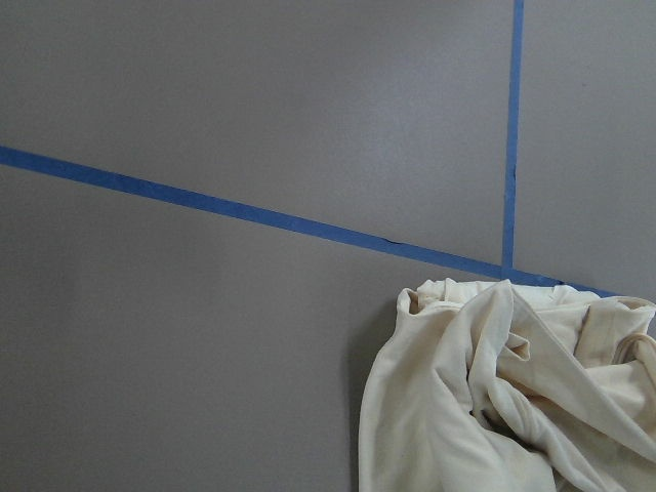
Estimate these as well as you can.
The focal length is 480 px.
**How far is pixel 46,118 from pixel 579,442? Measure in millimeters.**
383 millimeters

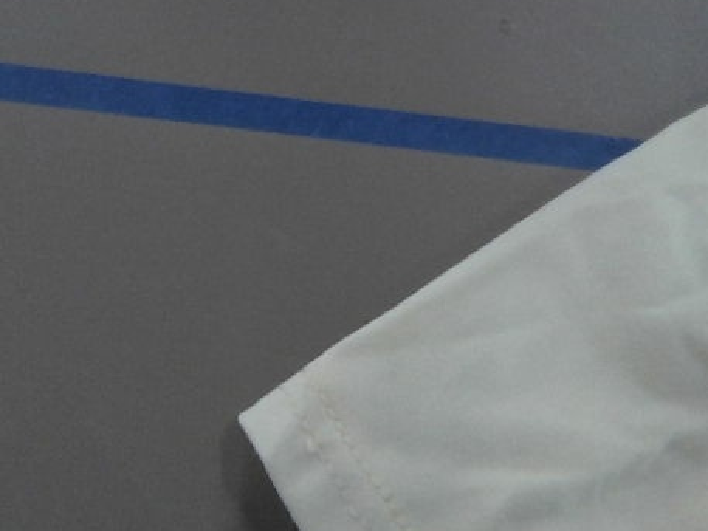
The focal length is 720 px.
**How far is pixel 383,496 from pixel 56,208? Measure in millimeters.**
100 millimeters

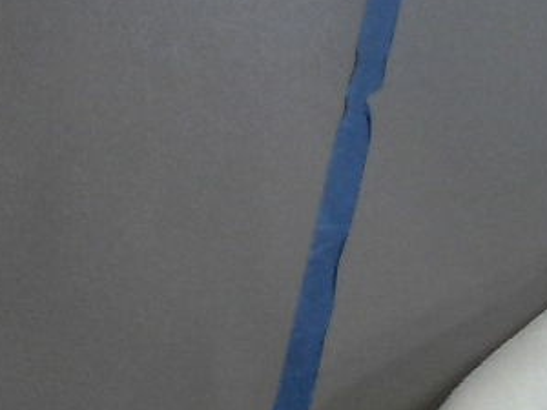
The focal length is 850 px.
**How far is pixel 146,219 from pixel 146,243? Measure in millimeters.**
5 millimeters

